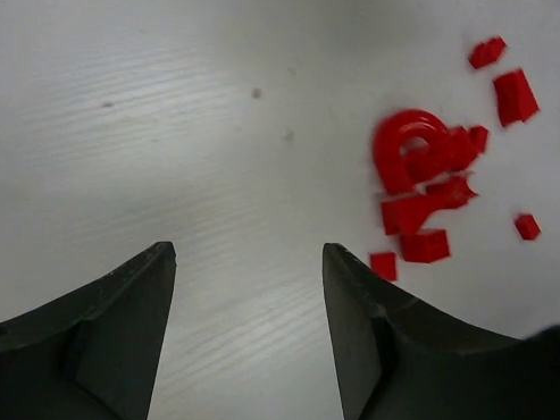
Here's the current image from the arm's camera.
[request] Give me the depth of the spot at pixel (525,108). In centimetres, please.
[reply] 28.5 cm
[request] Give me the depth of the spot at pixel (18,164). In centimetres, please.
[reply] 17.1 cm
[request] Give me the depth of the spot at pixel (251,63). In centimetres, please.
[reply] 21.8 cm
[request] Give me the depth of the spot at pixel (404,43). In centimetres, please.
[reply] 26.2 cm
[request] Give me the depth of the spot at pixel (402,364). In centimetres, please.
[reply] 6.6 cm
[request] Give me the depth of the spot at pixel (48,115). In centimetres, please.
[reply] 17.7 cm
